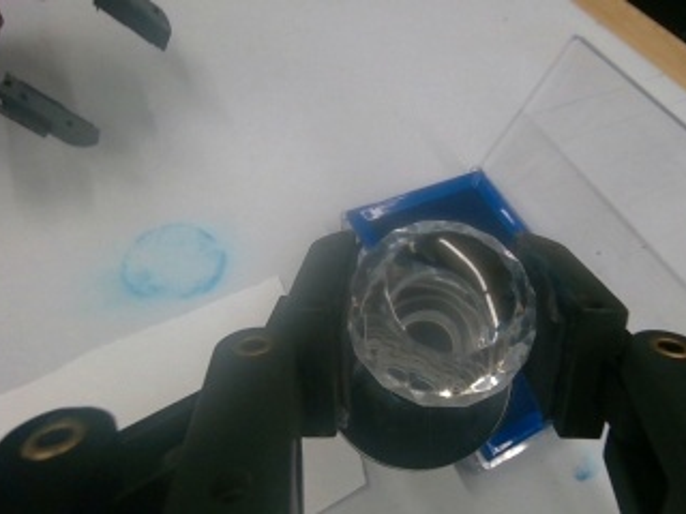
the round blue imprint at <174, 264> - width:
0.048 meters
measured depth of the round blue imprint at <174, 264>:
0.228 meters
